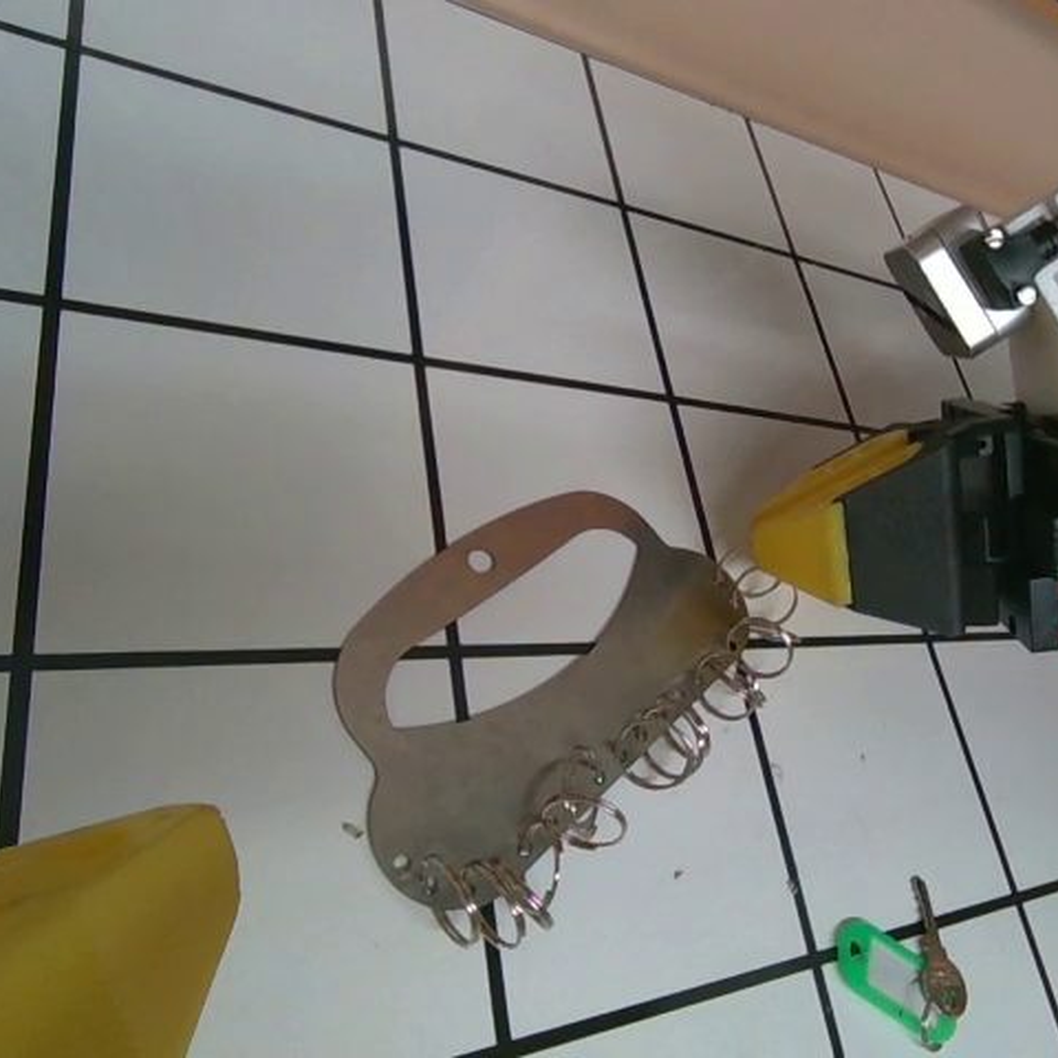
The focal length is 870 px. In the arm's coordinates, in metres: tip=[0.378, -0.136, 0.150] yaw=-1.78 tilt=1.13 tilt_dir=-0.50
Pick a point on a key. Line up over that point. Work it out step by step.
Key: at (944, 986)
Where the gripper would land: (336, 979)
Offset right in the image ≈ 0.189 m
Offset up in the image ≈ 0.009 m
Image right, in the arm's axes = (cos(yaw), sin(yaw)) = (cos(-1.78), sin(-1.78)) = (-0.208, -0.978)
Image up, in the arm's axes = (-sin(yaw), cos(yaw)) = (0.978, -0.208)
Move = offset right · image right + offset up · image up = 0.189 · (-0.208, -0.978) + 0.009 · (0.978, -0.208) = (-0.031, -0.187) m
Target = tip + move = (0.378, -0.136) + (-0.031, -0.187) = (0.347, -0.323) m
Length of the move = √((-0.031)² + (-0.187)²) = 0.190 m
Lined up already (within 0.02 m)? 0.190 ≥ 0.02, so no
